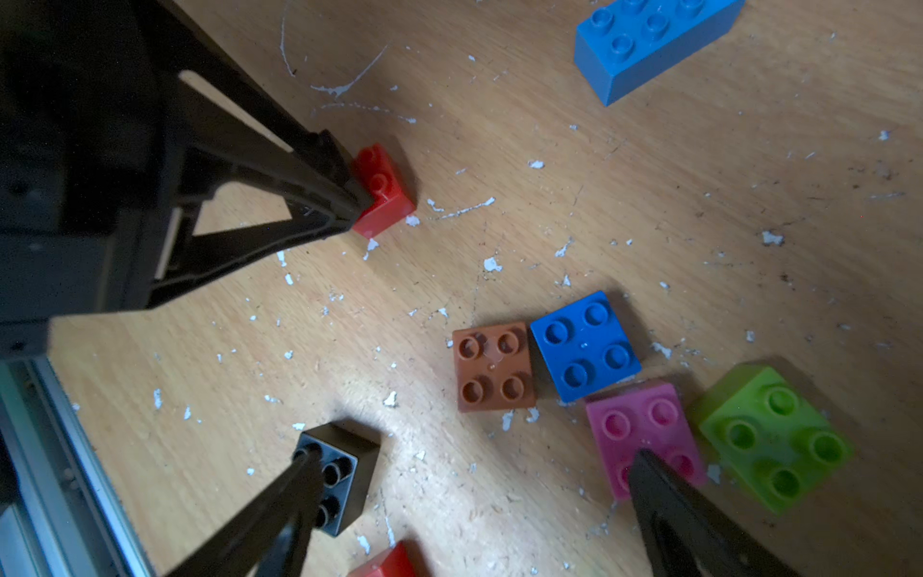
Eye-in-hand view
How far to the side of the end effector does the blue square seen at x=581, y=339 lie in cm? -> Right 4.3 cm.
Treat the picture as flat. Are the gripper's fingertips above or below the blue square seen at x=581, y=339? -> Below.
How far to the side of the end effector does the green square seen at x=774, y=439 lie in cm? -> Right 10.1 cm.
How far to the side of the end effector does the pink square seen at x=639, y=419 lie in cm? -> Right 6.1 cm.
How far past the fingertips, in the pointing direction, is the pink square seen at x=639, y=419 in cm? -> About 2.2 cm.
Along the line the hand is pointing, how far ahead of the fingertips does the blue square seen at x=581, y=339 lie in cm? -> About 4.1 cm.
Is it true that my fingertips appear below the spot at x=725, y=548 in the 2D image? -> No.
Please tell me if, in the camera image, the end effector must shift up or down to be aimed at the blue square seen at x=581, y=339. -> Up.
